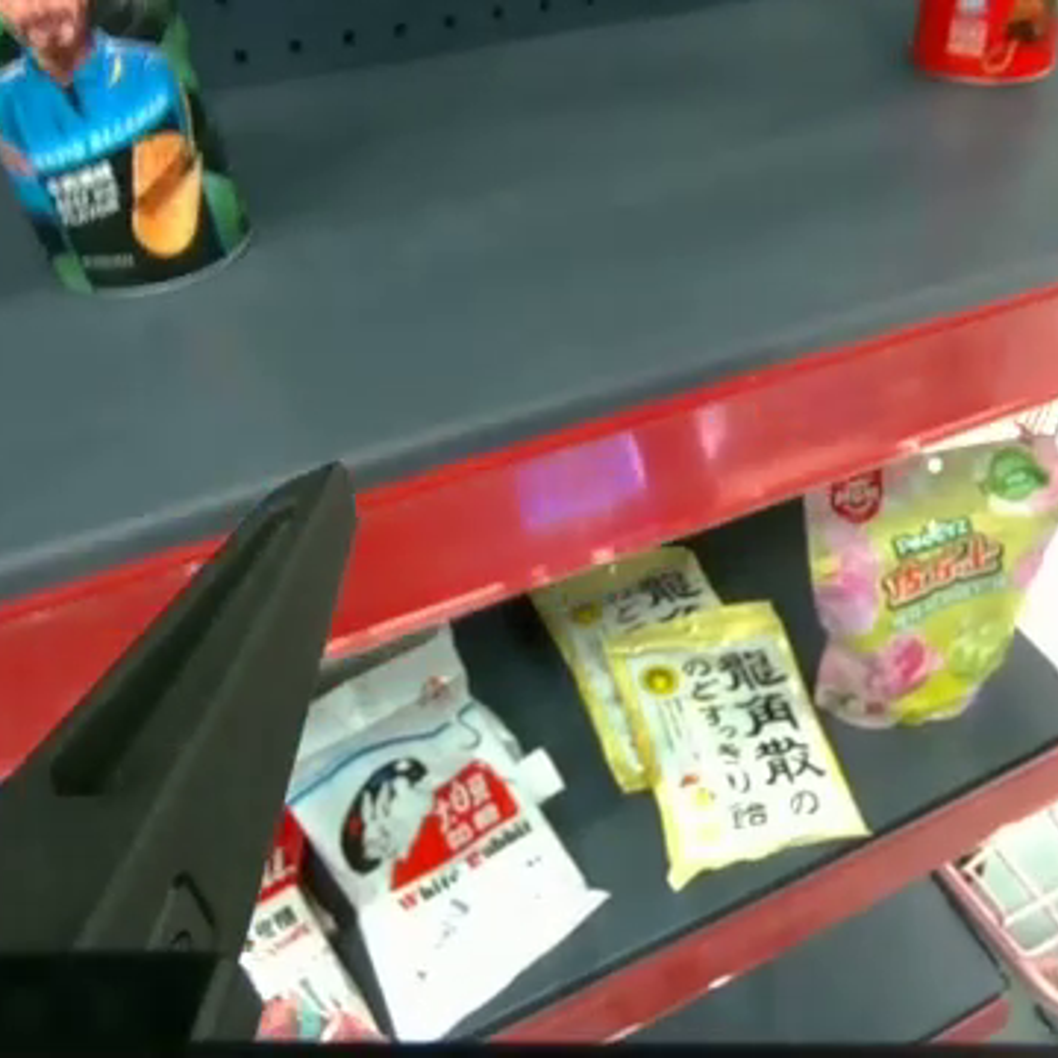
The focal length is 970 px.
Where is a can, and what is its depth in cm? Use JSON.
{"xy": [69, 69], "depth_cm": 26.6}
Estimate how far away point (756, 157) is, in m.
0.373
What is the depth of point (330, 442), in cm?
25.2
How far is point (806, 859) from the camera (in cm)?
60.9
